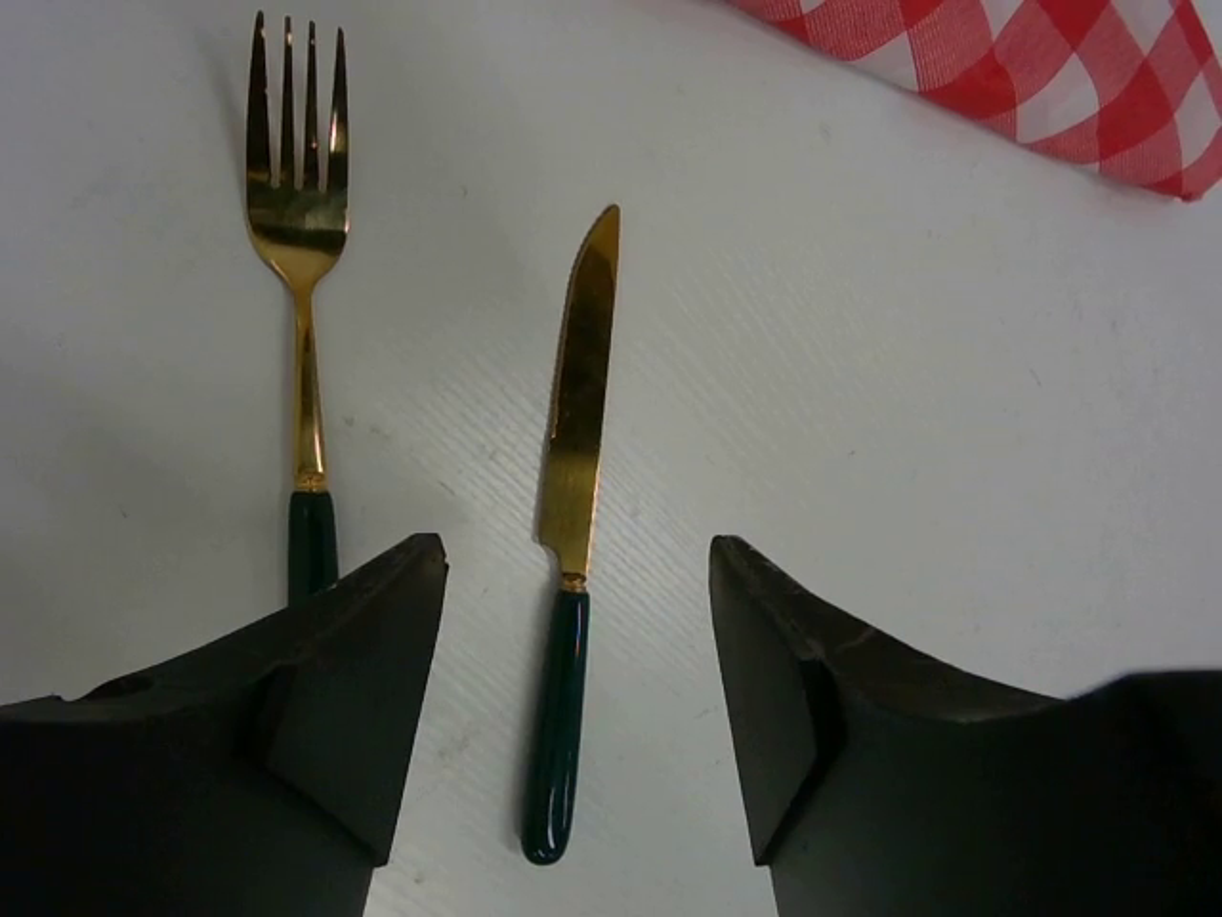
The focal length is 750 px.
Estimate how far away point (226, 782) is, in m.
0.07
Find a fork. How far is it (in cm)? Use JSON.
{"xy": [294, 211], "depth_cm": 18.2}
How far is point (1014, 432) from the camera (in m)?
0.32
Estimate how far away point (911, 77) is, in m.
0.27
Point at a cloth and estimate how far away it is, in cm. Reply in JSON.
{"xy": [1100, 85], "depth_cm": 29.2}
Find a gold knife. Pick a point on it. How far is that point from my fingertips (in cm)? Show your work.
Where the fingertips would meet: at (586, 551), depth: about 14.9 cm
Gold knife: at (579, 390), depth: about 22.0 cm
Forward = object depth - fingertip depth = 22.0 - 14.9 = 7.1 cm
Right of the fingertips: about -0.5 cm
Down from the fingertips: about -3.9 cm
Distance = sqrt(forward^2 + right^2 + down^2) = sqrt(7.1^2 + (-0.5)^2 + (-3.9)^2) = 8.1 cm
